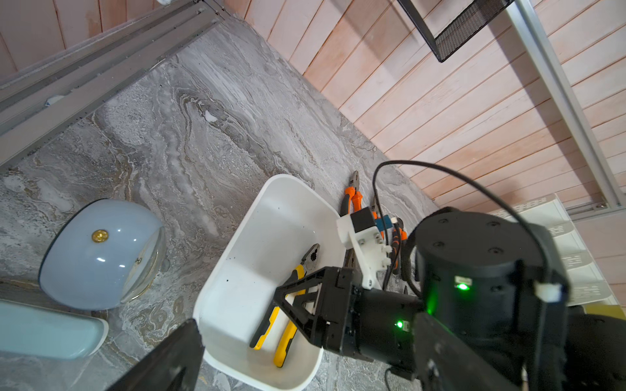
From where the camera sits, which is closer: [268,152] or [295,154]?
[268,152]

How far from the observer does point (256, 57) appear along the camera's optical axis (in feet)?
1.639

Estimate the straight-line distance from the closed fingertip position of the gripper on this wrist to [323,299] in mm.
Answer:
95

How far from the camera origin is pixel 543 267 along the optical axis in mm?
105

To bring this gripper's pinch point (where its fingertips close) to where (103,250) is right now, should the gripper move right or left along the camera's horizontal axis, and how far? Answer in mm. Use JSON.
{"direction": "left", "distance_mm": 153}

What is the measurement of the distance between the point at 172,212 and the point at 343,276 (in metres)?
0.234

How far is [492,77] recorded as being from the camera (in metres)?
0.508

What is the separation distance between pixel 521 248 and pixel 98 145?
40.7cm

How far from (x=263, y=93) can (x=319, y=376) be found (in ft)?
1.616

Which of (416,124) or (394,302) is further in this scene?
(416,124)

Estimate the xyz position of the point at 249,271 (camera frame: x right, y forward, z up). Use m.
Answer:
(-0.083, 0.316, -0.096)

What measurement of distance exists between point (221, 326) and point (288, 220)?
0.573 feet

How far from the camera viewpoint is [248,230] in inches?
13.25

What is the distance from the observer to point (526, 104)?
528 millimetres

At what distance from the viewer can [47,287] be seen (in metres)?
0.159

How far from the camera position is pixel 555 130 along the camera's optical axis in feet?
1.815

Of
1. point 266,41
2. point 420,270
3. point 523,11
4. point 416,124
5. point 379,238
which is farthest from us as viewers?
point 416,124

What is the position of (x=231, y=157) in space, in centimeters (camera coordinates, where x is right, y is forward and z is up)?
(-12.6, 36.7, 6.6)

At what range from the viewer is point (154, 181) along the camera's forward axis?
287mm

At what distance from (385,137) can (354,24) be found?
0.296 metres

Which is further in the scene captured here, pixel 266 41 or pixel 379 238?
pixel 266 41

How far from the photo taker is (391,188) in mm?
628

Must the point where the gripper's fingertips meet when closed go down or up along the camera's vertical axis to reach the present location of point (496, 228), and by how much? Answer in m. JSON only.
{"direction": "up", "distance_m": 0.034}

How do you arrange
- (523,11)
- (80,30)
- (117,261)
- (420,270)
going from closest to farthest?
1. (420,270)
2. (117,261)
3. (80,30)
4. (523,11)

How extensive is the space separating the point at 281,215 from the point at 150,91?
0.265 m

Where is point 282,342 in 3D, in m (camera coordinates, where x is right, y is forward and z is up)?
(-0.034, 0.294, -0.179)

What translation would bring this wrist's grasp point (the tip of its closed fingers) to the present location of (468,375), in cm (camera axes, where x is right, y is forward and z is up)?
(4.5, -3.4, 0.4)
